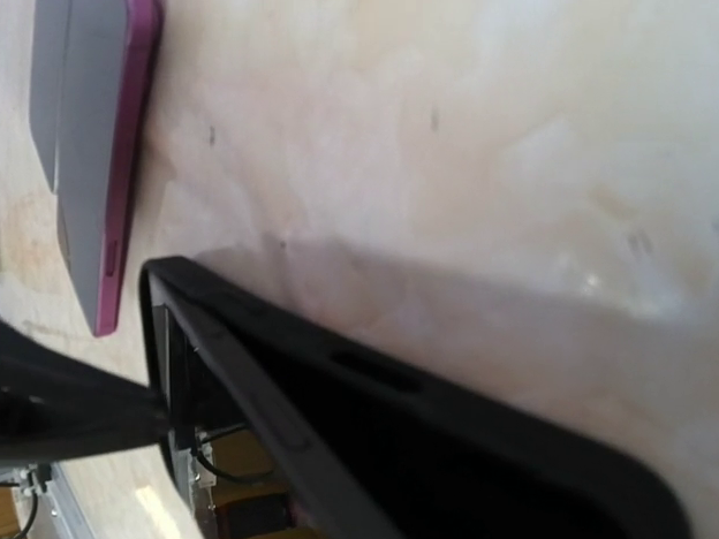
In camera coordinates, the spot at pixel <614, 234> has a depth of 0.069 m.
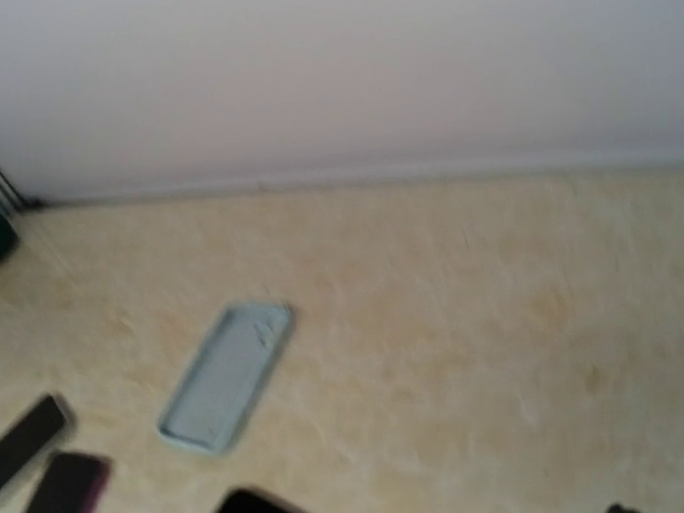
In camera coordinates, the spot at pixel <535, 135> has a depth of 0.556 m.
